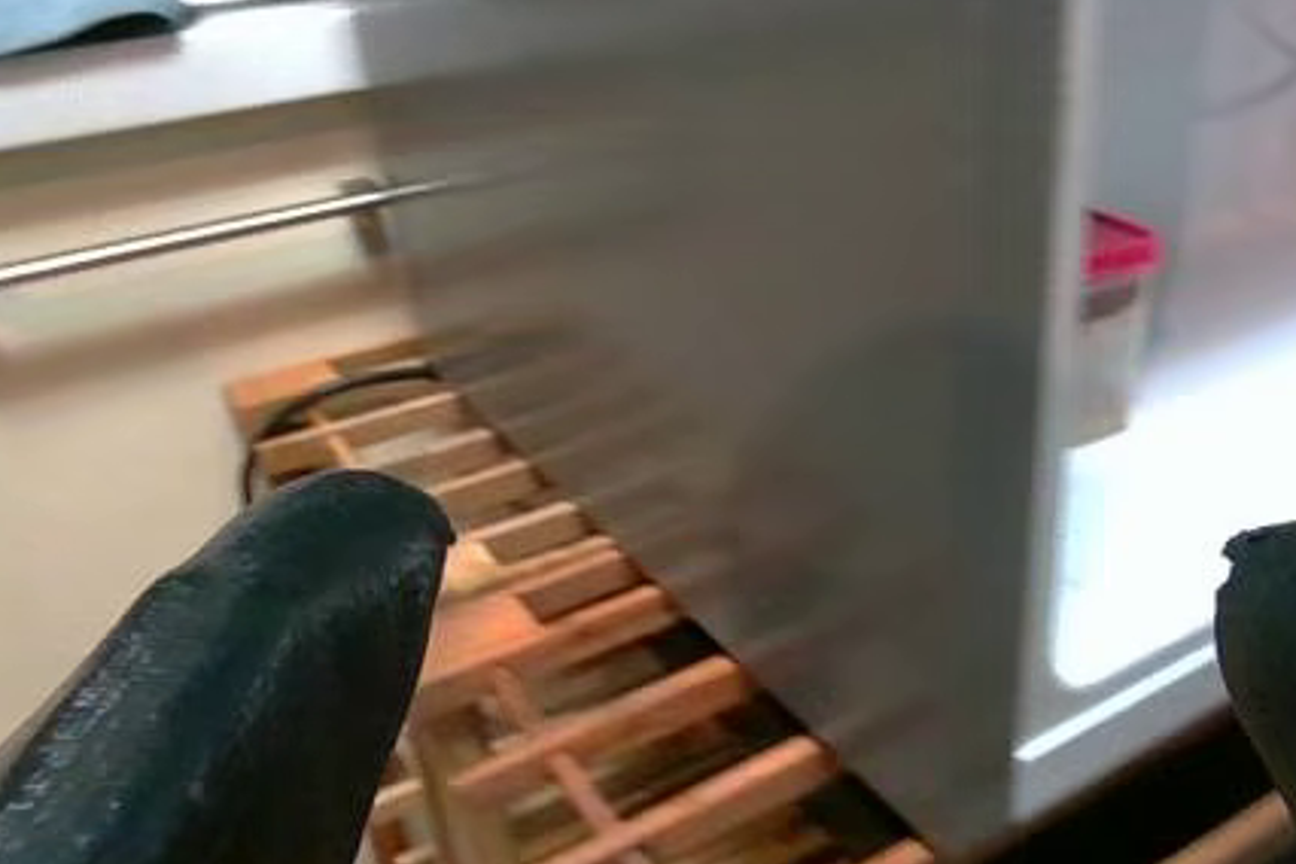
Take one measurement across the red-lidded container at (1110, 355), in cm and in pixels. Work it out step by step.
Physical size ≈ 7.6 cm
Edges: (1101, 436), (1127, 219)
Size in the image = √((1127 - 1101)² + (436 - 219)²) = 219 px
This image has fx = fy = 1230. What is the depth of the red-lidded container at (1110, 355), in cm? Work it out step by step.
Depth = focal length × physical size / size in the image = 1230 × 7.6 / 219 = 42.7 cm
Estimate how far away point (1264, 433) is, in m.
0.43
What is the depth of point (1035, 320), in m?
0.24
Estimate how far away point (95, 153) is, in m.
0.53
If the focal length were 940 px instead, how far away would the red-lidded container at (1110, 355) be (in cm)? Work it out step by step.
Depth = focal length × physical size / size in the image = 940 × 7.6 / 219 = 32.6 cm
